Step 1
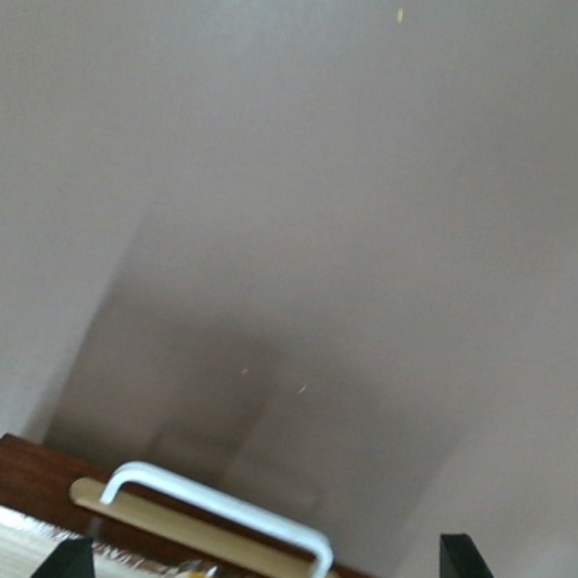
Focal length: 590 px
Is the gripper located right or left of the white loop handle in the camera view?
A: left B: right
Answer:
B
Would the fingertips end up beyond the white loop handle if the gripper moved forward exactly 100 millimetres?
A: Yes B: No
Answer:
B
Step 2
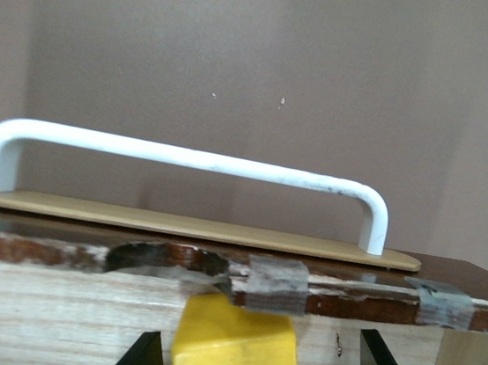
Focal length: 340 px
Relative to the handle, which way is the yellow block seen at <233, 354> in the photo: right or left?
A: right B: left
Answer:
A
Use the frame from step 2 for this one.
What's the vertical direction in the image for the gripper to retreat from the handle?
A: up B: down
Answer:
B
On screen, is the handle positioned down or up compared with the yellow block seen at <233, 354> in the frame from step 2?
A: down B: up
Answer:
B
